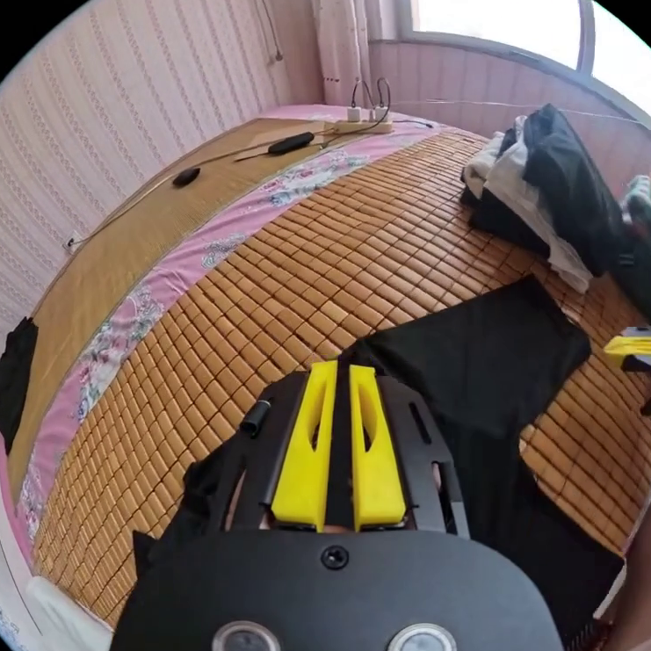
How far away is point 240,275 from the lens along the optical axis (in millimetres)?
471

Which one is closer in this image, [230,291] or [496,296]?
[496,296]

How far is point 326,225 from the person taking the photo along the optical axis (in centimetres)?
50.2

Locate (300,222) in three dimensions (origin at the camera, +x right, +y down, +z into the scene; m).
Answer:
(-0.057, -0.224, 0.521)

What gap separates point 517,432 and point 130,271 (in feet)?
3.127

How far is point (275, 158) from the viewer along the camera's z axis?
0.764 m

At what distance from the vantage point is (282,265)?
460 millimetres

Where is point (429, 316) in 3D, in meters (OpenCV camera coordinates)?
(0.152, -0.016, 0.347)

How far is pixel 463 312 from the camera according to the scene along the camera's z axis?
1.116 ft

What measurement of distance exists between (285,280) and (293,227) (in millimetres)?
153

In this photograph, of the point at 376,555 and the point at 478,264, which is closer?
the point at 376,555

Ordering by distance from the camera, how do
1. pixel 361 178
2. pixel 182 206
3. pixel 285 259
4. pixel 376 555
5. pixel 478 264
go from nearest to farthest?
pixel 376 555 < pixel 478 264 < pixel 285 259 < pixel 361 178 < pixel 182 206

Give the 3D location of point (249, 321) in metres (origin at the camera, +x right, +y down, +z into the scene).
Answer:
(-0.127, -0.008, 0.405)

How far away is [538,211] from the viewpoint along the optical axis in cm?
31.4

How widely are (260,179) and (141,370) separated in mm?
613

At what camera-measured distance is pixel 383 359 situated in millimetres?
324

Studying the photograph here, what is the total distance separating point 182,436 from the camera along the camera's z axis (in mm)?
324

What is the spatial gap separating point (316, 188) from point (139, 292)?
51.6 cm

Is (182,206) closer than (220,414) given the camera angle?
No

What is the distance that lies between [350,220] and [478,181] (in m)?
0.277

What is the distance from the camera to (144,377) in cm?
39.9

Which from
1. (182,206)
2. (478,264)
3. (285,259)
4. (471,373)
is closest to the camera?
(471,373)

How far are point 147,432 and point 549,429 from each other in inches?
24.78
